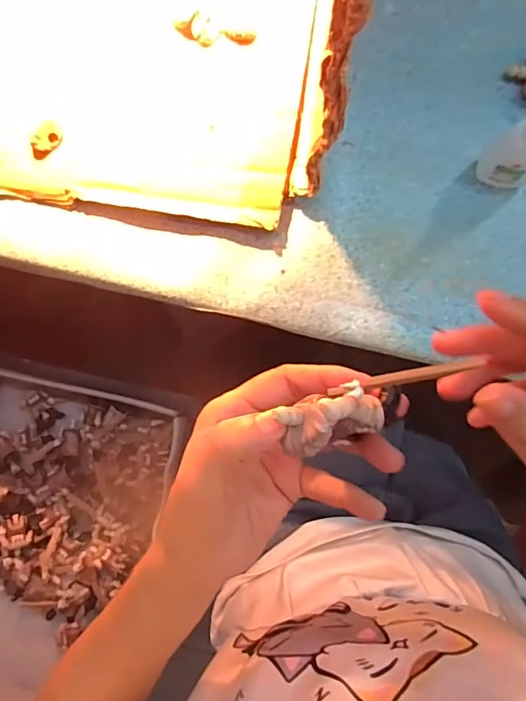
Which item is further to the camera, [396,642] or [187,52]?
[187,52]

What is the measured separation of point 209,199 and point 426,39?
178 mm

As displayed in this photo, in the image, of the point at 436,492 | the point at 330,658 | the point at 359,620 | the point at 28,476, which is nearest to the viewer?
the point at 330,658

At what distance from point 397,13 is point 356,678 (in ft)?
1.338

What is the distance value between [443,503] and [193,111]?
427mm

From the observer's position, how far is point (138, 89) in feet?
1.101

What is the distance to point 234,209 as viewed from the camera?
0.327 meters

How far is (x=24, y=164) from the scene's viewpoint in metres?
0.339

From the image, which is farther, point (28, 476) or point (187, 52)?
point (28, 476)

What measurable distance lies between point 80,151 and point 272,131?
0.129 metres

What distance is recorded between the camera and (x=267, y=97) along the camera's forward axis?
327mm

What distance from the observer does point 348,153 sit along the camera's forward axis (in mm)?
336

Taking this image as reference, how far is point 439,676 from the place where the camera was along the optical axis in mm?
246

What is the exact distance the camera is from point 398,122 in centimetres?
33.7

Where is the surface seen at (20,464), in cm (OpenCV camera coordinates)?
(-31.7, 15.0, 62.3)

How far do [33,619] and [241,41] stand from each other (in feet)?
2.295

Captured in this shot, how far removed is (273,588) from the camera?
437mm

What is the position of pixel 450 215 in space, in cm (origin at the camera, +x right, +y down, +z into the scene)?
(12.5, -8.9, 33.4)

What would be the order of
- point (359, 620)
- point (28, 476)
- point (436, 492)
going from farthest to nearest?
point (28, 476)
point (436, 492)
point (359, 620)

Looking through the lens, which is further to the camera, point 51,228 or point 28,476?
point 28,476

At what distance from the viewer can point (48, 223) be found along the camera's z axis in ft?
1.132

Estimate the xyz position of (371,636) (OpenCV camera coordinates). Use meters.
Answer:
(0.067, 0.177, 0.291)

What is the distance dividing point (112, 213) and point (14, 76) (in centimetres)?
10.9
